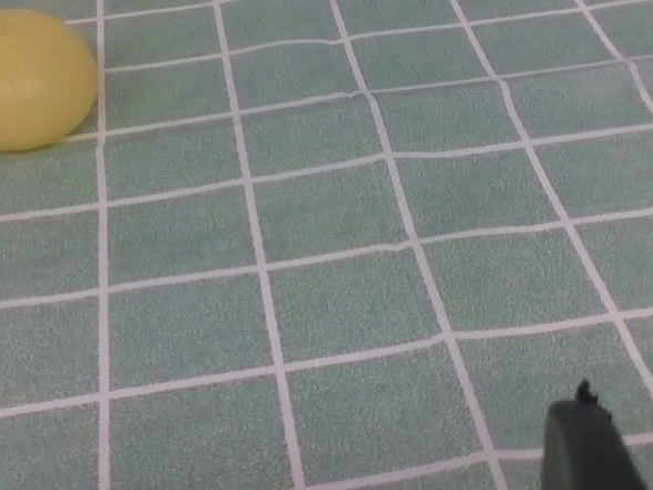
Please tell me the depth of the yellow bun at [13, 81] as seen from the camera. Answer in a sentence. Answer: Seen from the camera, the yellow bun at [13, 81] lies at a depth of 0.330 m.
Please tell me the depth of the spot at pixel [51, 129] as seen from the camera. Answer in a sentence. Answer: Seen from the camera, the spot at pixel [51, 129] lies at a depth of 0.340 m.
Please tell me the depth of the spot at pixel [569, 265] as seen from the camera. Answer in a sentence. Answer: Seen from the camera, the spot at pixel [569, 265] lies at a depth of 0.294 m.
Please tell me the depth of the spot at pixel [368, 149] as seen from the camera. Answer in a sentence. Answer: Seen from the camera, the spot at pixel [368, 149] lies at a depth of 0.338 m.
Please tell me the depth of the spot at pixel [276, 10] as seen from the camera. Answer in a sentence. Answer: Seen from the camera, the spot at pixel [276, 10] lies at a depth of 0.407 m.
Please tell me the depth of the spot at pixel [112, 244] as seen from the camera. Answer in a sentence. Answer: Seen from the camera, the spot at pixel [112, 244] lies at a depth of 0.312 m.
